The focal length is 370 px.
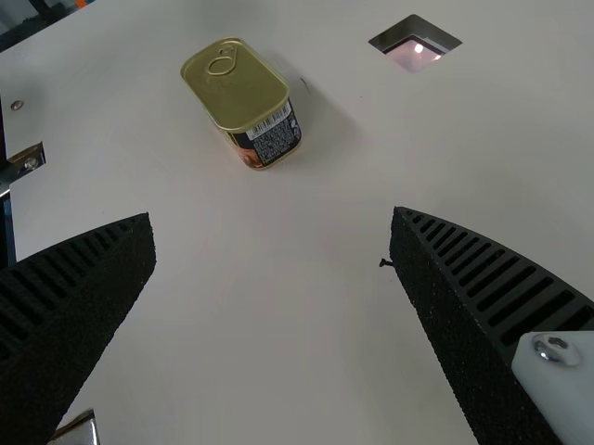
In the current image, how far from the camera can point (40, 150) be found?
0.36 metres

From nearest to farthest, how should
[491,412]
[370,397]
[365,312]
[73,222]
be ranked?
1. [491,412]
2. [370,397]
3. [365,312]
4. [73,222]

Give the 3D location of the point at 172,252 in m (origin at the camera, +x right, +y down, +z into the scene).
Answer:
(-0.092, 0.022, 0.265)

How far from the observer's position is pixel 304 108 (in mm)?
305

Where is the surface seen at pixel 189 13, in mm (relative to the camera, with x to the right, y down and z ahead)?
(-127, -245, 424)

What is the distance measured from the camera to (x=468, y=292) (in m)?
0.08

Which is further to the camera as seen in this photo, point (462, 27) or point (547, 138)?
point (462, 27)

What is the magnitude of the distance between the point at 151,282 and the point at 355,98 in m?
0.21

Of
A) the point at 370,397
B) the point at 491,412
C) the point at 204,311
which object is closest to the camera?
the point at 491,412

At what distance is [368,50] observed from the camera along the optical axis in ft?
1.05

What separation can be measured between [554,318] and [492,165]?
7.66 inches

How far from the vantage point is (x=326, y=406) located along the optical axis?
0.19 metres

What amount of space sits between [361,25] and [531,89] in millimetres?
162

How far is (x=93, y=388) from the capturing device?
229 mm

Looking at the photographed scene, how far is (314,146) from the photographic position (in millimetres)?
282

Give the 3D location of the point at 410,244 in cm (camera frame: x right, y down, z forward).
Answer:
(3.3, 0.7, 10.8)

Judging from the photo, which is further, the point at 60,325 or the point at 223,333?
the point at 223,333

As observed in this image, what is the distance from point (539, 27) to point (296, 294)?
0.28m

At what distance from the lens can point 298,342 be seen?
214 mm

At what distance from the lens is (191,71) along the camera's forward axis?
0.28 metres

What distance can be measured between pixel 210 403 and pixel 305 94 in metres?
0.24

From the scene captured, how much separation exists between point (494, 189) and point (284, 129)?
0.476 ft

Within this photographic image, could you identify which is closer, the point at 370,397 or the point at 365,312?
the point at 370,397
